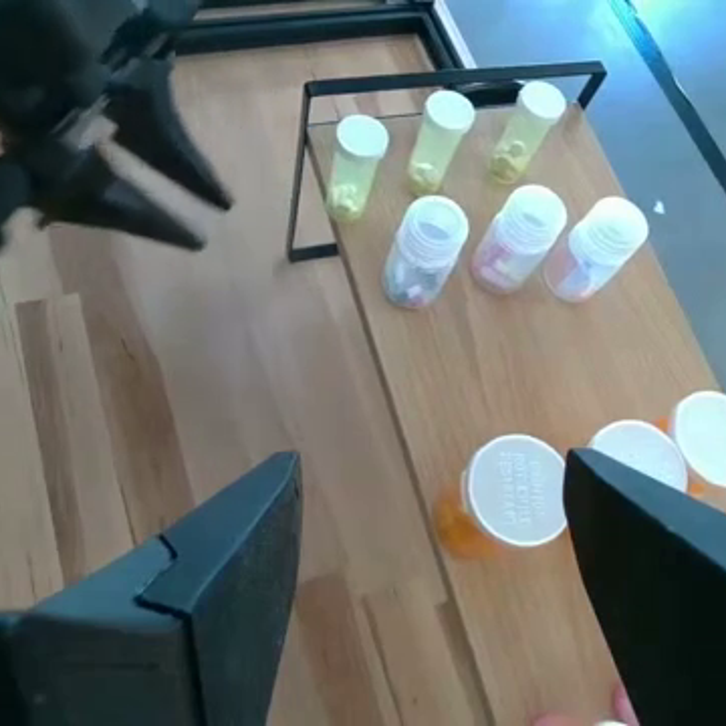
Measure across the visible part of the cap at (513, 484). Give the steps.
True size ~ 4.4 cm
Edges: (512, 434), (516, 545)
Size in pixels = sqrt((516 - 512)**2 + (545 - 434)**2) = 111 px
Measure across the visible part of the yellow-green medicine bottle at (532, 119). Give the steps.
True size ~ 6.5 cm
Edges: (501, 182), (550, 85)
Size in pixels = sqrt((550 - 501)**2 + (182 - 85)**2) = 109 px
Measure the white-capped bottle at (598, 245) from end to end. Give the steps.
True size ~ 6.5 cm
Edges: (555, 293), (636, 206)
Size in pixels = sqrt((636 - 555)**2 + (293 - 206)**2) = 119 px
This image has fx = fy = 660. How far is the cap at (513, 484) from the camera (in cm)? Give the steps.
Distance from the camera = focal length * true size / size in pixels = 660 * 4.4 / 111 = 26.2 cm
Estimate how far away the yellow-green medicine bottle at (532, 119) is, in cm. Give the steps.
Distance from the camera = focal length * true size / size in pixels = 660 * 6.5 / 109 = 39.4 cm
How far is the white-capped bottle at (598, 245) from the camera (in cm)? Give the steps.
Distance from the camera = focal length * true size / size in pixels = 660 * 6.5 / 119 = 36.1 cm
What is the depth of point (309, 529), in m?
0.45
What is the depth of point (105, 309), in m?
0.48
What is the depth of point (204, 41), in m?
0.59
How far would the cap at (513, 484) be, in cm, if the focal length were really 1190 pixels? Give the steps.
Distance from the camera = focal length * true size / size in pixels = 1190 * 4.4 / 111 = 47.2 cm
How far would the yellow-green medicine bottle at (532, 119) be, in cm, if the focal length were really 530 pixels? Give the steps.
Distance from the camera = focal length * true size / size in pixels = 530 * 6.5 / 109 = 31.6 cm
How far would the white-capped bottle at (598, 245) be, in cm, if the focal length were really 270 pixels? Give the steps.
Distance from the camera = focal length * true size / size in pixels = 270 * 6.5 / 119 = 14.7 cm
